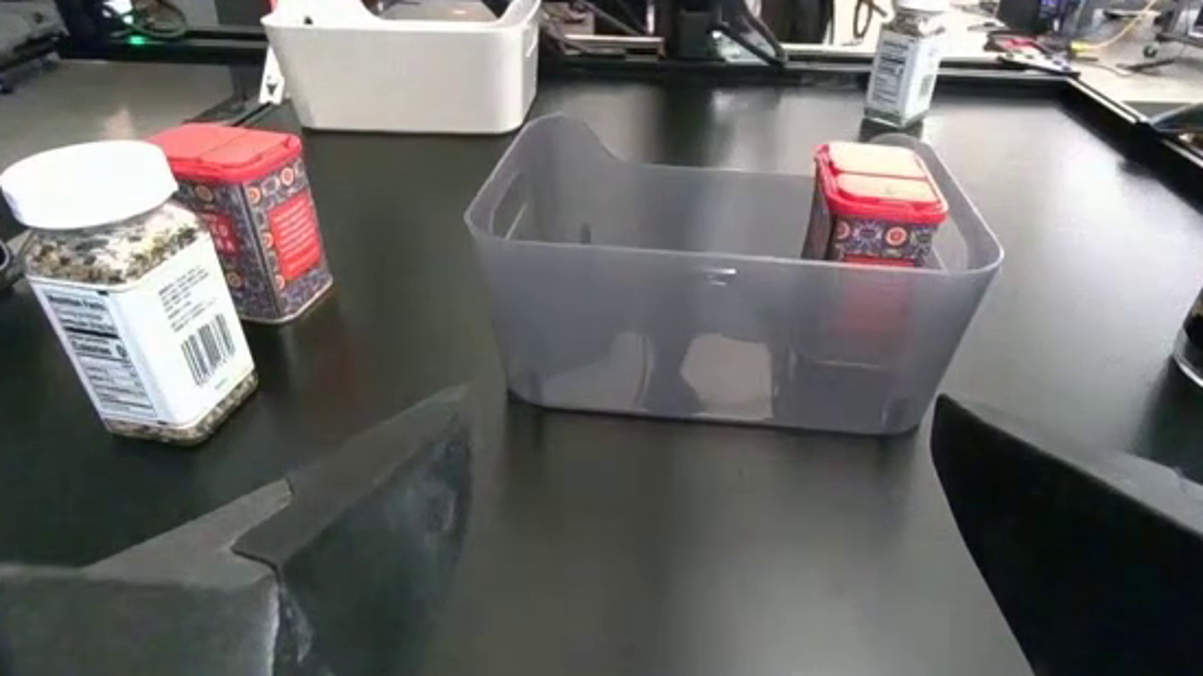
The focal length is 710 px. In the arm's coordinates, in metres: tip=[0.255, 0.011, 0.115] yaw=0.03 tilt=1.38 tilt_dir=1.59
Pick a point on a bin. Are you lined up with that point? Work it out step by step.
Bin: at (733, 274)
Spot straight below the gripper: below the picture
Gap right in the picture ≈ 0.023 m
Gap up in the picture ≈ 0.140 m
Picture right, in the arm's axes = (cos(yaw), sin(yaw)) = (cos(0.03), sin(0.03)) = (1.000, 0.030)
Picture up, in the arm's axes = (-sin(yaw), cos(yaw)) = (-0.030, 1.000)
Move = gap right × picture right + gap up × picture up = 0.023 × (1.000, 0.030) + 0.140 × (-0.030, 1.000) = (0.019, 0.141) m
Goal = tip + move = (0.255, 0.011) + (0.019, 0.141) = (0.274, 0.152) m
Distance to move = √(0.019² + 0.141²) = 0.142 m
Lined up (within 0.02 m)? 0.142 ≥ 0.02, so no
